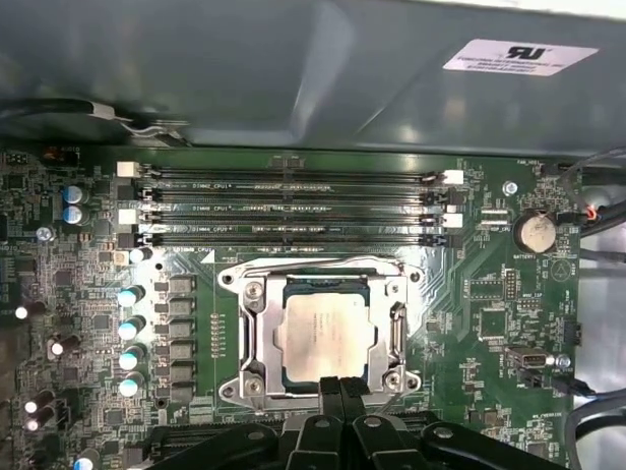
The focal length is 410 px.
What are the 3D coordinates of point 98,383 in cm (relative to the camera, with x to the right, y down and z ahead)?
(-10.2, 7.0, 18.8)

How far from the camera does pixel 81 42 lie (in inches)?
3.87

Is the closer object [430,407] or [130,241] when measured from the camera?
[130,241]

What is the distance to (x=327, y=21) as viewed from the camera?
0.273 feet

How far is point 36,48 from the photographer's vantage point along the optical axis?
10.1 cm

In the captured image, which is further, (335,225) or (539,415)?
(539,415)

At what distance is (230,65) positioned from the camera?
0.110m

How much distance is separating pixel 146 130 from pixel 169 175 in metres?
0.028

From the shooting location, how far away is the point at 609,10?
0.076 meters

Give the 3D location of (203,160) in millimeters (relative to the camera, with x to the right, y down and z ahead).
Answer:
(-51, -35, 191)

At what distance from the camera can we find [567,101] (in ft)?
0.411

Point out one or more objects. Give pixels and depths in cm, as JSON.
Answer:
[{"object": "cpu cover", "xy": [396, 334], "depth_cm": 20.1}]

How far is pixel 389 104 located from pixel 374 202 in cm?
7.5

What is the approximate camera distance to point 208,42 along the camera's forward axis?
9.7 centimetres

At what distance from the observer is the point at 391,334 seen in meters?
0.200

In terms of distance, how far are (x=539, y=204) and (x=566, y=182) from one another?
0.019 m

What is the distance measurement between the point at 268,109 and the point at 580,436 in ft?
0.807

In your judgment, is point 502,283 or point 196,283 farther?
point 502,283
